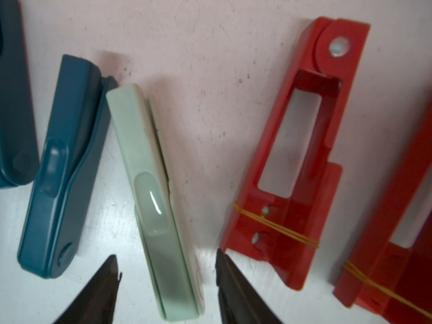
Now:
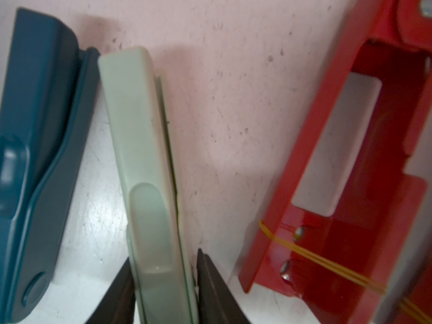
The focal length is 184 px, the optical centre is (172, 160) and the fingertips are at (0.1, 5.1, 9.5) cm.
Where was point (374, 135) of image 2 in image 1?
[315, 136]
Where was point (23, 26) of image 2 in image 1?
[66, 67]
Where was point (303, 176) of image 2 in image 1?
[265, 166]
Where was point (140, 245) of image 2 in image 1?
[144, 215]
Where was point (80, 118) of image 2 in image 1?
[101, 126]
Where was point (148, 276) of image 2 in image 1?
[151, 238]
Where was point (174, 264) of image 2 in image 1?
[169, 229]
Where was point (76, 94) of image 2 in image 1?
[99, 109]
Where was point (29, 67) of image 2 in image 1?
[69, 93]
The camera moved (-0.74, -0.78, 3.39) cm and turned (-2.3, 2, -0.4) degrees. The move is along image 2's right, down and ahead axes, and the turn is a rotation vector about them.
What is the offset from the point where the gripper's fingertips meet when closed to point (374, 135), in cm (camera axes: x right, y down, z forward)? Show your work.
Same point in image 1: (315, 136)
Lens distortion: small
Without the rotation = (315, 136) rotated by (2.3, -2, 0.4) degrees = (306, 130)
Shift in x = 306 - 374 = -68 px
Pixels from centre = 306 - 172 = 134 px
Depth = (focal length * move right - pixels from centre * move ahead) / shift = (184 * (-0.74) - 134 * 3.39) / (-68) = (-136.16 - 454.26) / (-68) = -590.42 / (-68) = 8.7 cm
Right of the camera = (x - centre x) * depth / focal length = (374 - 172) * 8.7 / 184 = 9.6 cm
Down from the camera = (y - centre y) * depth / focal length = (135 - 160) * 8.7 / 184 = -1.2 cm
Offset = (right, down, depth) - fingertips = (9.6, -1.2, 8.7) - (0.1, 5.1, 9.5) = (9.5, -6.3, -0.8) cm
Between the fingers? no
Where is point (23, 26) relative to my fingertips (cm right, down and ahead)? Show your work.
Same point in image 1: (66, 67)
Lens distortion: small
Without the rotation = (66, 67) rotated by (2.3, -2, 0.4) degrees = (56, 55)
Shift in x = 56 - 23 = 33 px
Pixels from centre = 56 - 172 = -116 px
Depth = (focal length * move right - pixels from centre * move ahead) / shift = (184 * (-0.74) - (-116) * 3.39) / 33 = (-136.16 - (-393.24)) / 33 = 257.08 / 33 = 7.8 cm
Right of the camera ≈ -6.3 cm
Down from the camera ≈ -5.3 cm
Offset = (right, down, depth) - fingertips = (-6.3, -5.3, 7.8) - (0.1, 5.1, 9.5) = (-6.4, -10.4, -1.7) cm
Between the fingers? no
